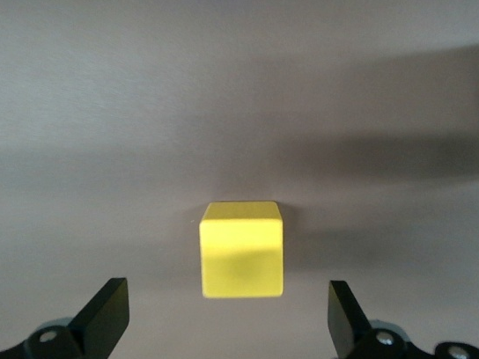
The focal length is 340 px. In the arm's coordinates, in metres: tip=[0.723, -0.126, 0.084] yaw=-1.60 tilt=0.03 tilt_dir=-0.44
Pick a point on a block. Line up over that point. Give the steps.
Block: pixel (240, 249)
Going straight down, the gripper lands at: (234, 259)
Error right in the image ≈ 0.004 m
Error up in the image ≈ 0.005 m
Image right, in the arm's axes = (cos(yaw), sin(yaw)) = (cos(-1.60), sin(-1.60)) = (-0.029, -1.000)
Image up, in the arm's axes = (-sin(yaw), cos(yaw)) = (1.000, -0.029)
Move = error right * image right + error up * image up = 0.004 * (-0.029, -1.000) + 0.005 * (1.000, -0.029) = (0.005, -0.004) m
Target = tip + move = (0.723, -0.126) + (0.005, -0.004) = (0.728, -0.130) m
Distance to move = sqrt(0.005^2 + (-0.004)^2) = 0.006 m
Lined up to begin with (within 0.02 m)? 0.006 < 0.02, so yes
